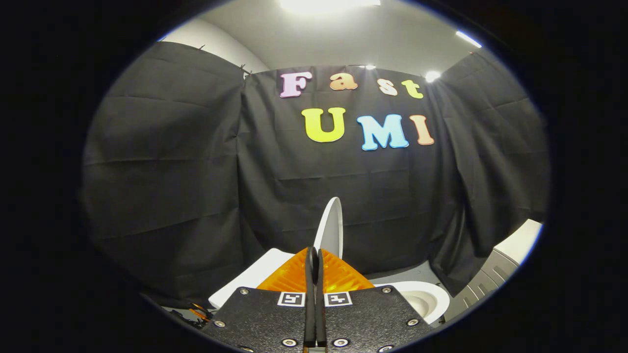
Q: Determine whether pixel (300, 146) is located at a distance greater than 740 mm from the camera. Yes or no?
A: yes
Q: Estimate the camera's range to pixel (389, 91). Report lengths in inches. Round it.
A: 45 in
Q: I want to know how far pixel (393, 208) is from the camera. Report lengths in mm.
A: 1058 mm
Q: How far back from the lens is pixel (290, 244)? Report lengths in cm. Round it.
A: 104 cm
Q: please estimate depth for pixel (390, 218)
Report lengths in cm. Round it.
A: 105 cm
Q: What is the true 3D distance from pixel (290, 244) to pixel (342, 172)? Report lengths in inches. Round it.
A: 27 in
